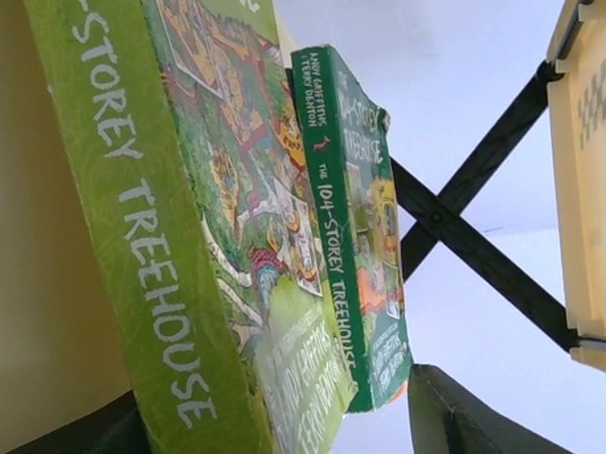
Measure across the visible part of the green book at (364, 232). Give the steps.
Actual size ≈ 20.5 cm
Endpoints: (331, 47), (394, 398)
Apparent size = √((394 − 331)² + (398 − 47)²) = 357 px
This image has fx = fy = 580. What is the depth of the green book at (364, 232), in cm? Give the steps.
Distance from the camera = focal length × actual size ÷ apparent size = 580 × 20.5 ÷ 357 = 33.3 cm
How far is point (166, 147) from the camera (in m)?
0.102
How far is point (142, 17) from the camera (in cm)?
10.1
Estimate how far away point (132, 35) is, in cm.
10.1
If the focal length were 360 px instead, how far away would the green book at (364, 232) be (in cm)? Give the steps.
Distance from the camera = focal length × actual size ÷ apparent size = 360 × 20.5 ÷ 357 = 20.7 cm
